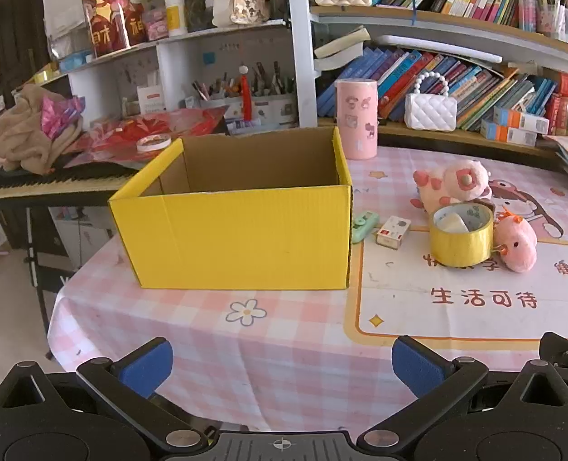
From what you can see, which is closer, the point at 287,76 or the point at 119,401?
the point at 119,401

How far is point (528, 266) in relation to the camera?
0.329 m

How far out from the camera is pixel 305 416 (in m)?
0.343

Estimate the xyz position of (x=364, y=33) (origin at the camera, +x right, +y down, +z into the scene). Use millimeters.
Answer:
(191, -479, 701)

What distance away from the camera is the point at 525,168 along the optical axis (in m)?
0.645

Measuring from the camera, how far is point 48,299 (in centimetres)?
124.6

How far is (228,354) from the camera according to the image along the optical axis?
320 millimetres

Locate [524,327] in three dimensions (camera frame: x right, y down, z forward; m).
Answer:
(0.250, 0.095, 0.276)

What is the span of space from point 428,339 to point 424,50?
2.338 ft

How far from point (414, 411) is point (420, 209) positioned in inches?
18.41

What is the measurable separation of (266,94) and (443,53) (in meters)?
0.511

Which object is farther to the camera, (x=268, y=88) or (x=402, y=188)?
(x=268, y=88)

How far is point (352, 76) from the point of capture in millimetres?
775

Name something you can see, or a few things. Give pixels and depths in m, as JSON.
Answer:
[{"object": "open yellow cardboard box", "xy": [237, 235], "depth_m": 0.326}, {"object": "keyboard", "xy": [55, 183], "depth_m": 0.741}, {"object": "yellow tape roll", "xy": [461, 240], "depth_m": 0.341}, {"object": "pink duck plush", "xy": [516, 244], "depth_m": 0.339}, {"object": "pink checked tablecloth", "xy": [282, 353], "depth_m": 0.298}, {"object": "pink cylinder", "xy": [357, 119], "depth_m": 0.637}]

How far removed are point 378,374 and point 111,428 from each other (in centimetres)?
27.1

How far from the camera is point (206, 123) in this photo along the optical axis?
78.6cm

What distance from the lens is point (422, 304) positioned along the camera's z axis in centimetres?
32.2

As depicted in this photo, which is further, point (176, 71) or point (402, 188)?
point (176, 71)
